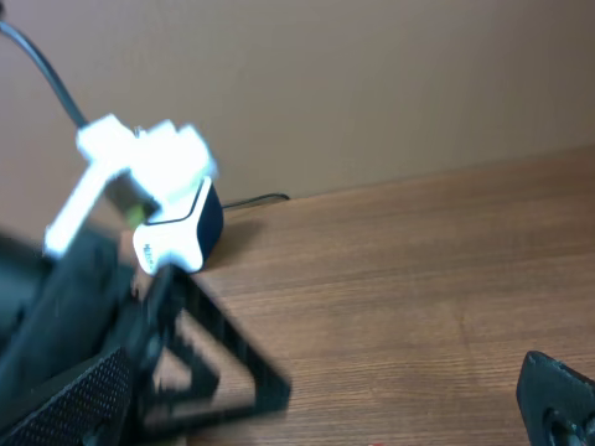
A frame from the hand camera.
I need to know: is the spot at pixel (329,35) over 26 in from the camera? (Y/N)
N
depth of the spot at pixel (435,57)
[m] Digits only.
0.511
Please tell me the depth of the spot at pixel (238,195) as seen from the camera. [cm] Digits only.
64.7
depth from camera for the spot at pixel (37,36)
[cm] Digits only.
56.2
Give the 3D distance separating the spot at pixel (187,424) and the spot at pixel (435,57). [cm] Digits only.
51.6
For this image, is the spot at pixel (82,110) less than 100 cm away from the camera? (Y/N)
Y
